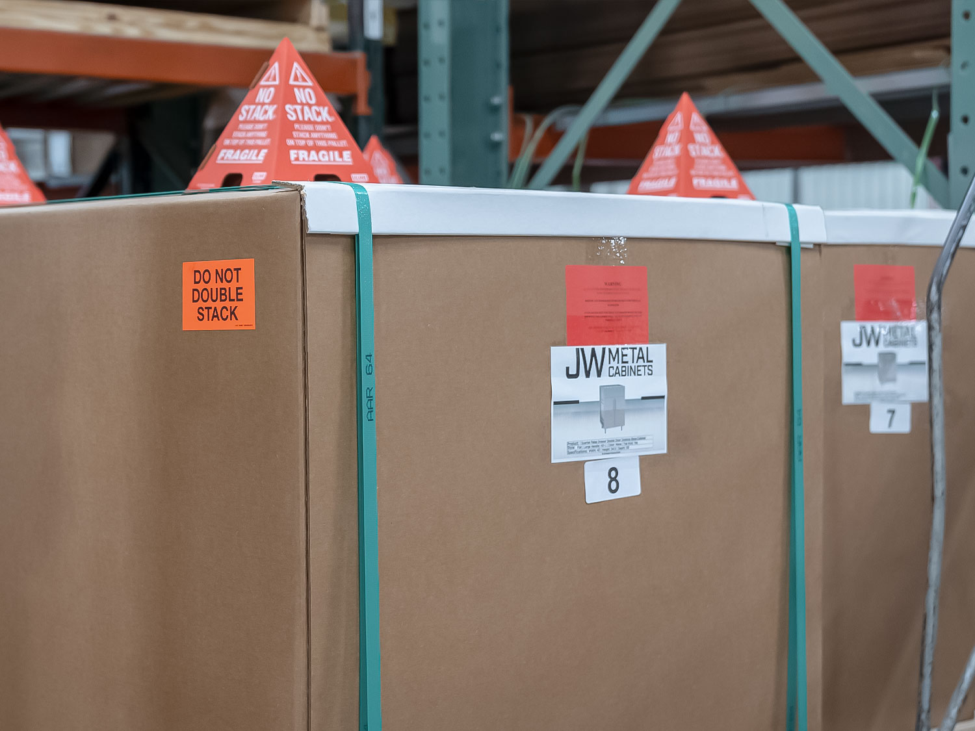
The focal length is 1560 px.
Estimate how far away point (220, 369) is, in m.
2.57
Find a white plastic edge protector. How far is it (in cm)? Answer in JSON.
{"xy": [553, 214], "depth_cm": 270.8}
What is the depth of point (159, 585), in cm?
267.6
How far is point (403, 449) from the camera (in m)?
2.56
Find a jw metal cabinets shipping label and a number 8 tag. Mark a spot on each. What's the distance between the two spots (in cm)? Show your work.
Jw metal cabinets shipping label: pixel (608, 401), depth ≈ 280.9 cm
Number 8 tag: pixel (611, 479), depth ≈ 281.5 cm
Difference in the image plane ≈ 14.1 cm
Depth difference = 281.5 - 280.9 = 0.6 cm
Total distance = √(difference in the image plane² + depth difference²) = √(14.1² + 0.6²) = 14.1 cm
